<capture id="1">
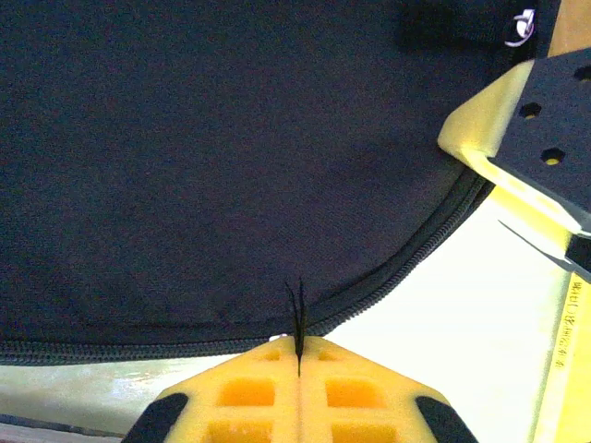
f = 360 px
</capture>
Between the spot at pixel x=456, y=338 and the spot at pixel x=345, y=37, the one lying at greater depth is the spot at pixel x=456, y=338.
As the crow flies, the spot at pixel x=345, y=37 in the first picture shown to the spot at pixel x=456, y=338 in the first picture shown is 18.6 centimeters.
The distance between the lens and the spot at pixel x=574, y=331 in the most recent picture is 23.2 centimeters.
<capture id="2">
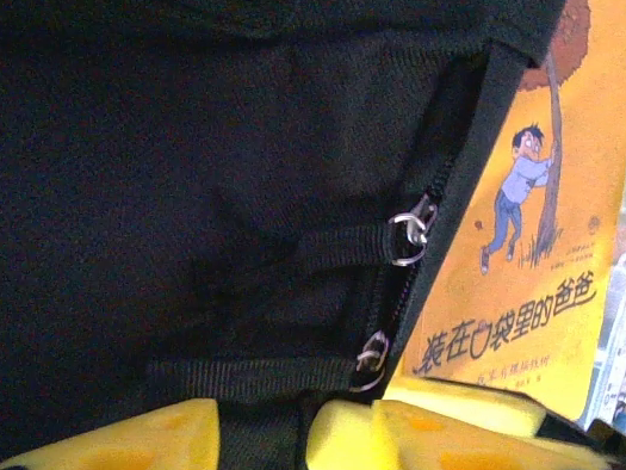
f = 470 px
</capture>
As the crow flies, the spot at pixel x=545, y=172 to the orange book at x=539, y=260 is 4.0 centimeters.
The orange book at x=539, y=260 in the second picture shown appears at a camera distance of 21.7 centimeters.
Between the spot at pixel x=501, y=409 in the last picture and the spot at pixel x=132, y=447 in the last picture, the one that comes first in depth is the spot at pixel x=132, y=447 in the last picture.
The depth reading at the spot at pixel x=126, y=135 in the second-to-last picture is 15.2 centimeters.
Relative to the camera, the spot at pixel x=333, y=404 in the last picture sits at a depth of 11.8 centimeters.
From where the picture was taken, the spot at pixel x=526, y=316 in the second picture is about 21.8 centimeters away.
